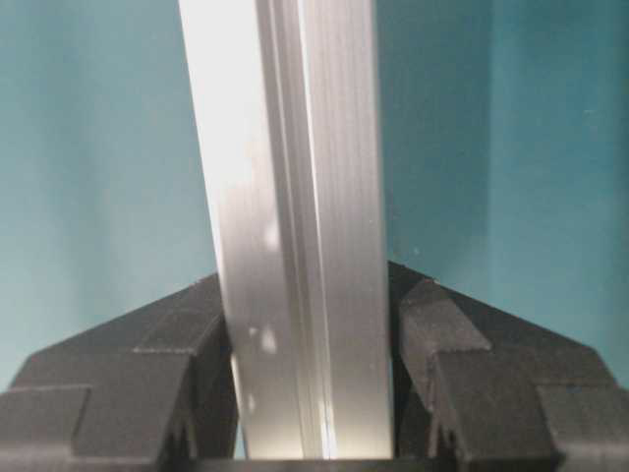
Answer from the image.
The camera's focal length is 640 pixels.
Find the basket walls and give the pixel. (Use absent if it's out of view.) absent
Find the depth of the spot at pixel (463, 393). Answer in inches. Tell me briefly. 3.3 inches.
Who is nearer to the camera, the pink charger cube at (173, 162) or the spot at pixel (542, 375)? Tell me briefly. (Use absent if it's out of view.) absent
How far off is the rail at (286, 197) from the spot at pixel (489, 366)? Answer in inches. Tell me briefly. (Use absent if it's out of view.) Just about 1.9 inches.
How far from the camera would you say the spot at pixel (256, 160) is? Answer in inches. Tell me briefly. It's 4.4 inches away.
